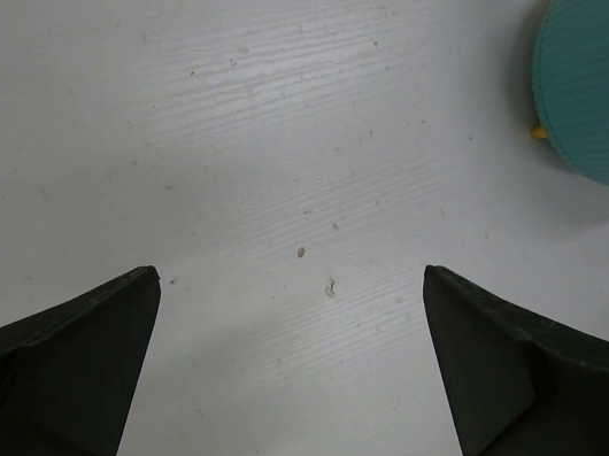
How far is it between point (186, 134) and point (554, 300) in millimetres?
265

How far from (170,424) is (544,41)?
0.30m

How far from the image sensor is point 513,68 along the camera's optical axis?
28.5 centimetres

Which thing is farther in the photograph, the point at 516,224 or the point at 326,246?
the point at 516,224

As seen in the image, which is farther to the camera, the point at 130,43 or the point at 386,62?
the point at 386,62

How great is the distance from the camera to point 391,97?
262mm

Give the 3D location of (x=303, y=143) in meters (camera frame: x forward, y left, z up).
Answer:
(0.249, 0.000, 0.047)

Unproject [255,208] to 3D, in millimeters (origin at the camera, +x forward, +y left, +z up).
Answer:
(244, 26, 11)

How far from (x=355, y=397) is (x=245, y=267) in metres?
0.10

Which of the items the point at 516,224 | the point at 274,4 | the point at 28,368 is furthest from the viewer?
the point at 516,224

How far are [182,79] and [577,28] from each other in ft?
0.69

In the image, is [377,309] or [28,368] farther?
[377,309]

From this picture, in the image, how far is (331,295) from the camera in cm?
26.0

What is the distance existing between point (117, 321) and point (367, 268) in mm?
169

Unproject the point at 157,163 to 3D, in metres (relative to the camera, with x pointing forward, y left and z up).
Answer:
(0.228, 0.074, 0.033)

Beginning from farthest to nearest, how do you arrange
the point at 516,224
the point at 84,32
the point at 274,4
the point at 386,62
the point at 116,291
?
the point at 516,224, the point at 386,62, the point at 274,4, the point at 84,32, the point at 116,291

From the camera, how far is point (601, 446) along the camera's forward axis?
0.205 ft

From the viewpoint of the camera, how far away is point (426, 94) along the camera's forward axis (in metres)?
0.27

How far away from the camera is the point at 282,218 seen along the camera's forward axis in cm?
24.8

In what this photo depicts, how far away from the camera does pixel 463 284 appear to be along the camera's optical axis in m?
0.12

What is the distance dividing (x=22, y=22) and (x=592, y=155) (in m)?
0.31

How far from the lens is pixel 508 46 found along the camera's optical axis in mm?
283

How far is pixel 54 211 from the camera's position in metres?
0.21
